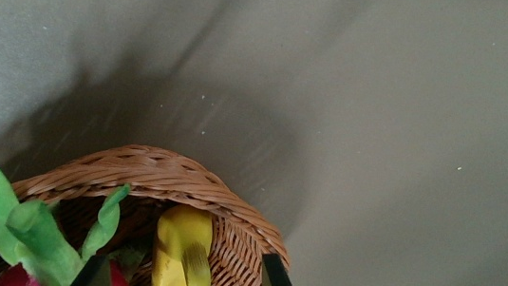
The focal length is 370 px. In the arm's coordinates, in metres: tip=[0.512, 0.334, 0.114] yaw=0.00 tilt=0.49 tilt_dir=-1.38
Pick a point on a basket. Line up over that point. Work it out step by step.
Basket: at (164, 179)
Spot straight below the gripper: (180, 190)
Offset right in the picture ≈ -0.008 m
Offset up in the picture ≈ 0.008 m
Picture right, in the arm's axes = (cos(yaw), sin(yaw)) = (cos(0.00), sin(0.00)) = (1.000, 0.000)
Picture up, in the arm's axes = (-sin(yaw), cos(yaw)) = (0.000, 1.000)
Move = offset right × picture right + offset up × picture up = -0.008 × (1.000, 0.000) + 0.008 × (0.000, 1.000) = (-0.008, 0.008) m
New position = tip + move = (0.512, 0.334) + (-0.008, 0.008) = (0.504, 0.342) m
Length of the move = √((-0.008)² + 0.008²) = 0.011 m
Lined up before the move (within 0.02 m)? 0.011 < 0.02, so yes
